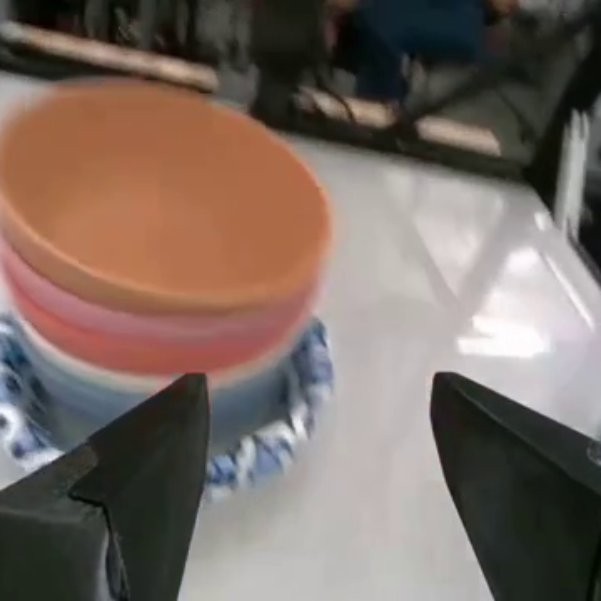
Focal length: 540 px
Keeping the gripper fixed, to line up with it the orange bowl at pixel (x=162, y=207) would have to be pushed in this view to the right.
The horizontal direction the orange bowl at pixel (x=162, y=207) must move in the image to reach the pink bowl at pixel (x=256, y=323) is right.
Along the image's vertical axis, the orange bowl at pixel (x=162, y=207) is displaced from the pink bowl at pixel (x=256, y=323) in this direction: up.
